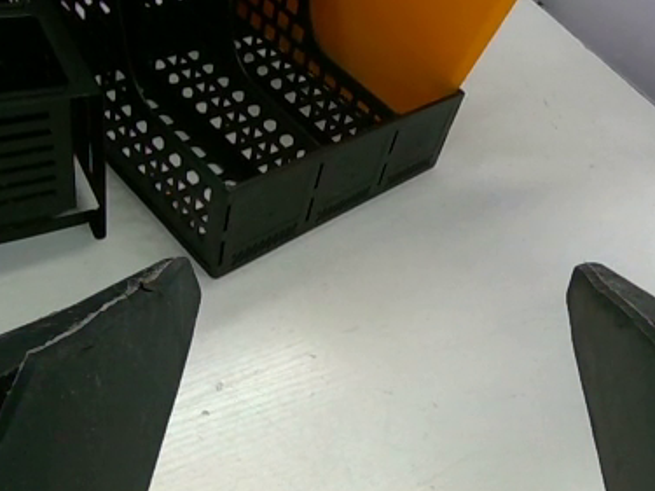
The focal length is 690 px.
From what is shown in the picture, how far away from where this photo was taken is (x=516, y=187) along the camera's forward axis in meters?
0.649

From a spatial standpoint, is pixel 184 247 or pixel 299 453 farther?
pixel 184 247

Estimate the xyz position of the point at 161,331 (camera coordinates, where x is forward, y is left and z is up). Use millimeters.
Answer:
(138, 32, -16)

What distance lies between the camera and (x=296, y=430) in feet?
1.447

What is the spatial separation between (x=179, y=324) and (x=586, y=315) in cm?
8.3

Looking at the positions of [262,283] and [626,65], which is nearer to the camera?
[262,283]

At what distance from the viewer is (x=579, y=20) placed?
965 millimetres

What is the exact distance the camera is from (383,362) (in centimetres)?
48.6

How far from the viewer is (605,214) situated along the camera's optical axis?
2.131 ft

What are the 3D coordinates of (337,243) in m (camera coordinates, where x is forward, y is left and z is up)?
(0.553, -0.009, 0.002)

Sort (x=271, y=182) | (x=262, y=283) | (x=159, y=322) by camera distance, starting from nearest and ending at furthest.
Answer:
(x=159, y=322), (x=271, y=182), (x=262, y=283)

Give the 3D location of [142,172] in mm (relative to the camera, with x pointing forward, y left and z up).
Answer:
(522, 136, 55)

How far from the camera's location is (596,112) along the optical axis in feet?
2.541

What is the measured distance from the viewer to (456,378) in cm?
49.0

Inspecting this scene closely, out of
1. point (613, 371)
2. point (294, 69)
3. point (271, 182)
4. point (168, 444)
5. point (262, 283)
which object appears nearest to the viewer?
point (613, 371)

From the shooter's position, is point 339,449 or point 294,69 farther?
point 294,69

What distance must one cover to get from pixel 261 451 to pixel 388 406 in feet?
0.295

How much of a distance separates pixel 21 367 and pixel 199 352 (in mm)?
379

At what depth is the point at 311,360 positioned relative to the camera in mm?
477

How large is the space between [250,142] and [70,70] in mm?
204

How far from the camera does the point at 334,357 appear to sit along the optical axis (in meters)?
0.482

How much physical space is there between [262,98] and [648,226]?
1.296 ft
